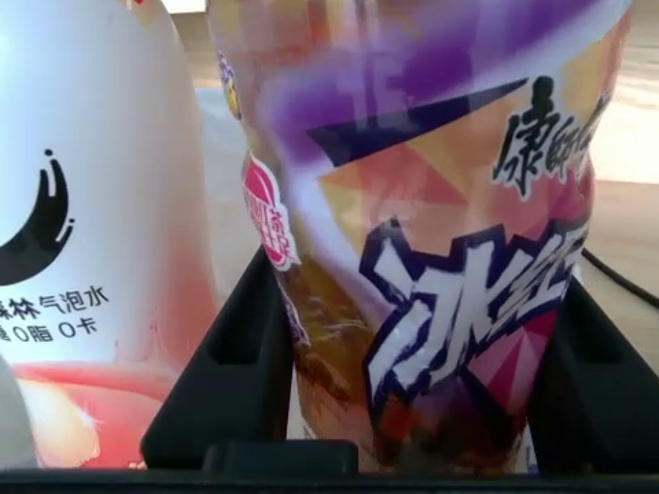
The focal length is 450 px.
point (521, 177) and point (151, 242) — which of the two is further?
point (151, 242)

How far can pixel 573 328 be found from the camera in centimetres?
8.6

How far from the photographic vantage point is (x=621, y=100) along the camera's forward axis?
1.177ft

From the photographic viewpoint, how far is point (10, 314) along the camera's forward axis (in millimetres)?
101

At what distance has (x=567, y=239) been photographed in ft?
0.233

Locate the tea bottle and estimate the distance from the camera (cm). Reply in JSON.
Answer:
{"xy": [437, 206], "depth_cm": 6.2}

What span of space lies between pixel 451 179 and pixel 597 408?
0.149 ft

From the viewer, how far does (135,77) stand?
0.303 feet

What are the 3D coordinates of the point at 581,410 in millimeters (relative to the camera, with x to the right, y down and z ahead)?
(41, 27, 70)

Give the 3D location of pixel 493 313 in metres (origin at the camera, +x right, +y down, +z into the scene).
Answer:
(0.027, 0.011, 0.072)

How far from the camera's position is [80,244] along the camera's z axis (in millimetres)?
95

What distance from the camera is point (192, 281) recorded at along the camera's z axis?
0.119 metres

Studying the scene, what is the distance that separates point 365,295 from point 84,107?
0.063 metres

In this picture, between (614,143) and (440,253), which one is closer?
(440,253)

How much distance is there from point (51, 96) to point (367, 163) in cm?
6.0

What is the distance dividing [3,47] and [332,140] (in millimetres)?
60

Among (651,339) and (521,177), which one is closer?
(521,177)

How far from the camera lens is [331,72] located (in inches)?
2.20
